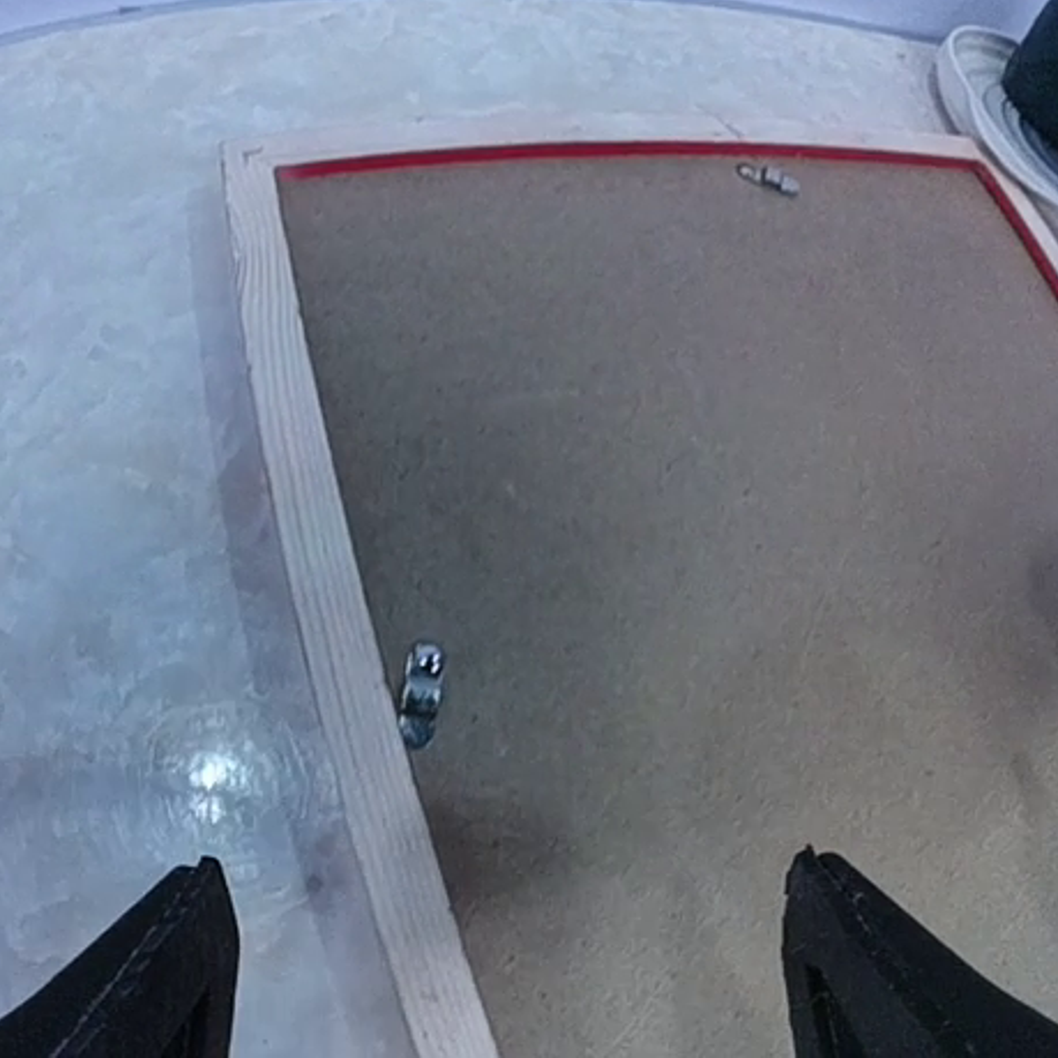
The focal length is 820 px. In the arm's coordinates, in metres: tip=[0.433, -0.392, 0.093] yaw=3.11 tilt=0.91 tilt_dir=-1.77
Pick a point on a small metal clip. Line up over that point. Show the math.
Small metal clip: at (418, 701)
Spot straight below the gripper: (440, 894)
Gap right in the image ≈ -0.004 m
Gap up in the image ≈ 0.042 m
Image right, in the arm's axes = (cos(yaw), sin(yaw)) = (cos(3.11), sin(3.11)) = (-1.000, 0.032)
Image up, in the arm's axes = (-sin(yaw), cos(yaw)) = (-0.032, -1.000)
Move = gap right × image right + gap up × image up = -0.004 × (-1.000, 0.032) + 0.042 × (-0.032, -1.000) = (0.003, -0.042) m
Target = tip + move = (0.433, -0.392) + (0.003, -0.042) = (0.436, -0.434) m
Length of the move = √(0.003² + (-0.042)²) = 0.042 m
Lined up before the move (within 0.02 m)? 0.042 ≥ 0.02, so no
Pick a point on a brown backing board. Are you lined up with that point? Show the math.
Brown backing board: at (741, 480)
Spot straight below the gripper: (440, 894)
Gap right in the image ≈ 0.081 m
Gap up in the image ≈ 0.102 m
Image right, in the arm's axes = (cos(yaw), sin(yaw)) = (cos(3.11), sin(3.11)) = (-1.000, 0.032)
Image up, in the arm's axes = (-sin(yaw), cos(yaw)) = (-0.032, -1.000)
Move = gap right × image right + gap up × image up = 0.081 × (-1.000, 0.032) + 0.102 × (-0.032, -1.000) = (-0.084, -0.099) m
Target = tip + move = (0.433, -0.392) + (-0.084, -0.099) = (0.349, -0.491) m
Length of the move = √((-0.084)² + (-0.099)²) = 0.130 m
Lined up (within 0.02 m)? 0.130 ≥ 0.02, so no
